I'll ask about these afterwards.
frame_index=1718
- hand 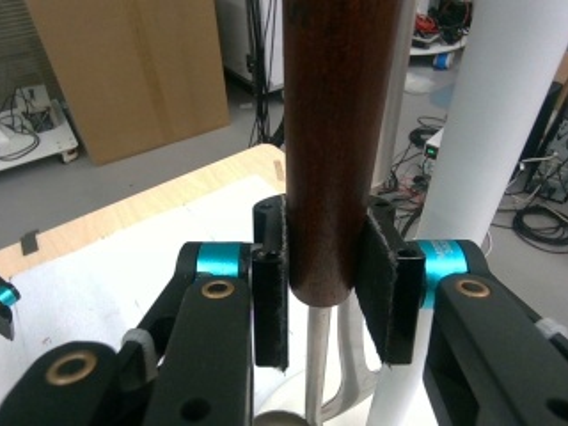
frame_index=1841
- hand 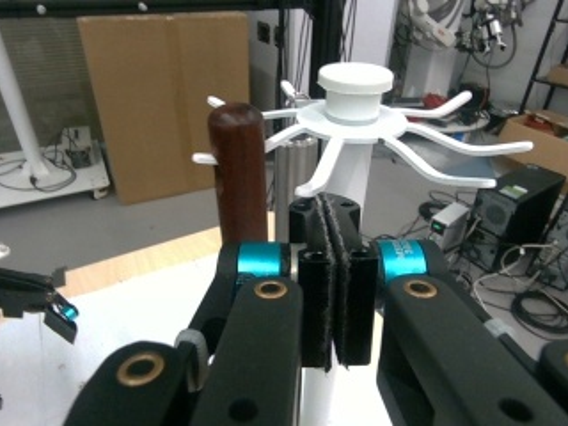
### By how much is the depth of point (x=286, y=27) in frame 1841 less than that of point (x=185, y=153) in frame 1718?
0.47 meters

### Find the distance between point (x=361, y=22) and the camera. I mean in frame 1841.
2.16 meters

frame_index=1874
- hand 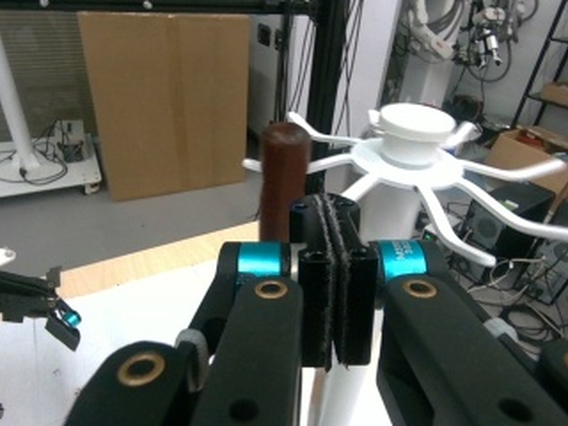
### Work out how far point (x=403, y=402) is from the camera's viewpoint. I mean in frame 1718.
0.19 meters

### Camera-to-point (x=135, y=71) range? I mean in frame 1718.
1.71 meters

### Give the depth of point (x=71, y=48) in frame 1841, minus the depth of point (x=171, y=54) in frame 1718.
0.37 meters

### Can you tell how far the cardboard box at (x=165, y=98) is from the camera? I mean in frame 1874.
1.81 meters

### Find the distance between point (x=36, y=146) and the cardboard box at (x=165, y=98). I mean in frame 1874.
0.94 meters

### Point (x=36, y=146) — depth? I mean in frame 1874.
2.18 meters

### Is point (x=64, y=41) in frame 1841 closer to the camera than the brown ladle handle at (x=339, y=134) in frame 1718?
no

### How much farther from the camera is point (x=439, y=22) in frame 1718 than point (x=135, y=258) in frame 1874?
2.03 meters

